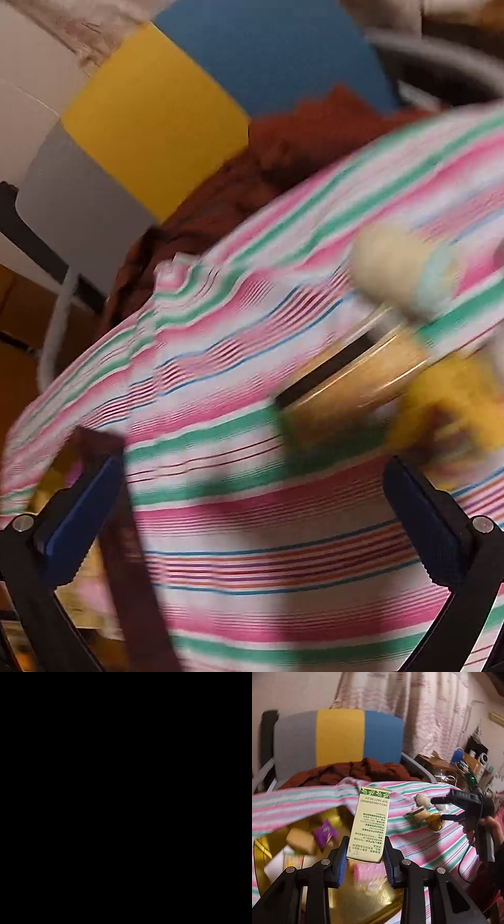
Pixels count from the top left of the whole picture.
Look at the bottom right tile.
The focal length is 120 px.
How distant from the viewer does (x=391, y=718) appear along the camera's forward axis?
0.90 metres

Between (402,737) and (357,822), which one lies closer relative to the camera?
(357,822)

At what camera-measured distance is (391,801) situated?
45.0cm

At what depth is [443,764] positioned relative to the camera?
1131 millimetres

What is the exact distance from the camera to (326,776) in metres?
0.63

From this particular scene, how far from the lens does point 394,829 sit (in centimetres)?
34.6

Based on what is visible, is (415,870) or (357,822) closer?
(415,870)

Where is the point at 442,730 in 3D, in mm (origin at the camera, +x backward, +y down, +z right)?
(-1141, -840, 812)

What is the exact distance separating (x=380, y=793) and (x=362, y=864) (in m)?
0.15

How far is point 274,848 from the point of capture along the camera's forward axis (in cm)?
20.3

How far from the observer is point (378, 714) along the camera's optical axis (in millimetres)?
845

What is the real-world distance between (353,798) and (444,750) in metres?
1.53

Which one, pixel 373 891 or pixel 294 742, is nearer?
pixel 373 891

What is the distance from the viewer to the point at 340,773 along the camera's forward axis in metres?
0.66

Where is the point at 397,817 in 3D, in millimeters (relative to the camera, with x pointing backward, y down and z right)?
(-391, 65, 66)

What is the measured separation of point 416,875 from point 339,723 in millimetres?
985

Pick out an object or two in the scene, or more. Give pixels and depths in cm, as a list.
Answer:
- striped cloth (416,846): 31.1 cm
- gold tin (360,900): 17.3 cm

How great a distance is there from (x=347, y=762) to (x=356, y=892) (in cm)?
89.2
